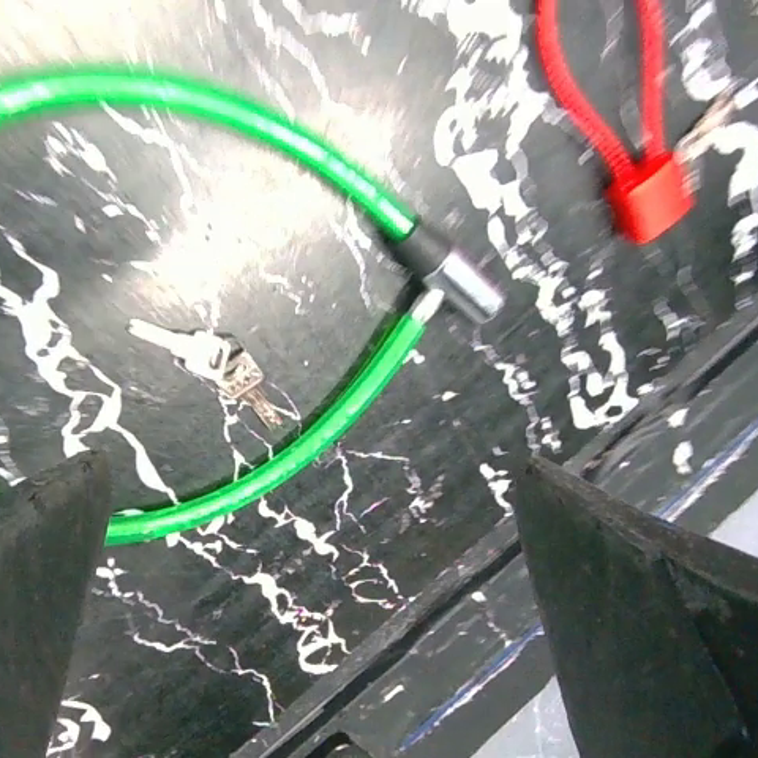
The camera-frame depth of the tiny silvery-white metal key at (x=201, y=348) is 283 mm.
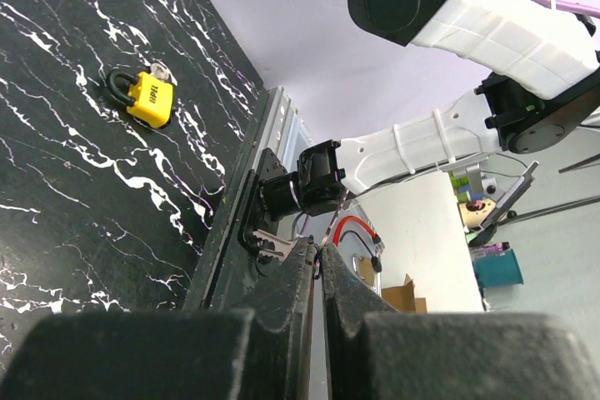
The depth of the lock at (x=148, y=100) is 366 mm.
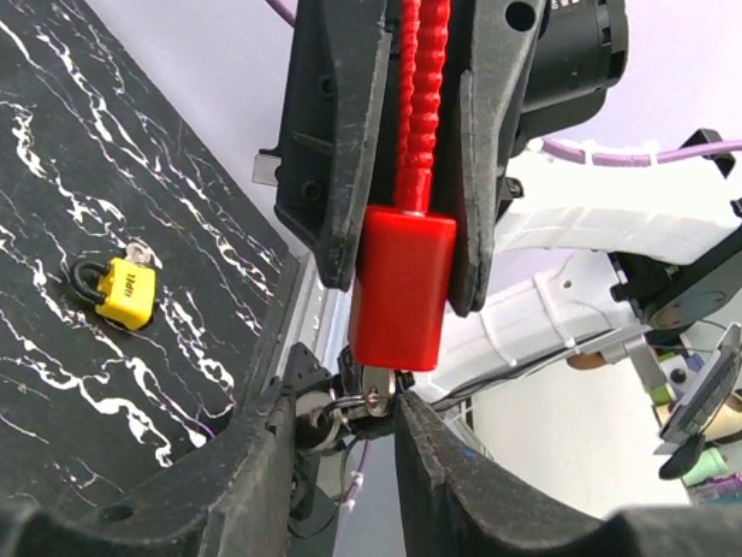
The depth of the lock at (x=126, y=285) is 471 mm.
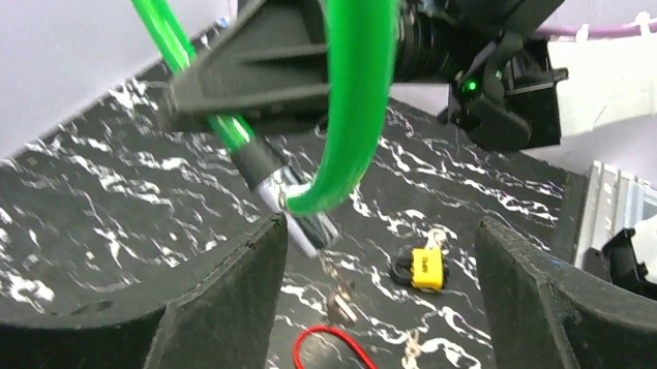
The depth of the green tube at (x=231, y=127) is 193 mm.
